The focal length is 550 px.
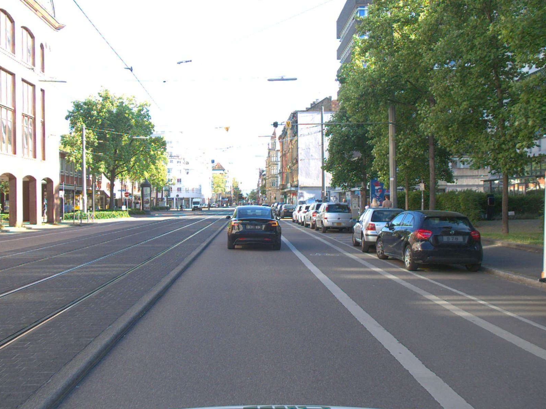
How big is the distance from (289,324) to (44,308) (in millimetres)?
3682

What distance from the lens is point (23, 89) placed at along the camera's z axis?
40.3m

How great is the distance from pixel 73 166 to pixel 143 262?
218 ft

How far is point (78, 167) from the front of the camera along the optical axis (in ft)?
223

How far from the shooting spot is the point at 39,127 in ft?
140

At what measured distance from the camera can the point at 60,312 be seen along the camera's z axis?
25.4ft

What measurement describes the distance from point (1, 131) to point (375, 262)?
30461 mm

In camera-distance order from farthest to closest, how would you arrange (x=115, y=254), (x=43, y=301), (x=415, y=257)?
(x=115, y=254)
(x=415, y=257)
(x=43, y=301)

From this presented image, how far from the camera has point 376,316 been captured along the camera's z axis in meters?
8.05

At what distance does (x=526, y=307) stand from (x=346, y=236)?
19.0 metres

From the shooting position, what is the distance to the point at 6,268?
13.4 m

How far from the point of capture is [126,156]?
7598 cm

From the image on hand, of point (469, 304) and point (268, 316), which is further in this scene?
point (469, 304)

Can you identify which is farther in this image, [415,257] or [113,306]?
[415,257]

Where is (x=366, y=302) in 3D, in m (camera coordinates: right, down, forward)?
(1.55, 1.55, 9.18)

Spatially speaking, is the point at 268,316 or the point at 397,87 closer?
the point at 268,316

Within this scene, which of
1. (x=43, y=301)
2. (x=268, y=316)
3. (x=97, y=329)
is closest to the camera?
(x=97, y=329)

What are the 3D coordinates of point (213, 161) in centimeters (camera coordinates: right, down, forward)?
(-613, -418, 5642)

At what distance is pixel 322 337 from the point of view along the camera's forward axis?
21.7ft

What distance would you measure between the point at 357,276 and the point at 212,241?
441 inches

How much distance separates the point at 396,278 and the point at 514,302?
3190mm

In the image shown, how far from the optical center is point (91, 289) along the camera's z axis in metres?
10.1

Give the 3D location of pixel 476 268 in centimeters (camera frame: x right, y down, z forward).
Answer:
(497, 148, 1362)
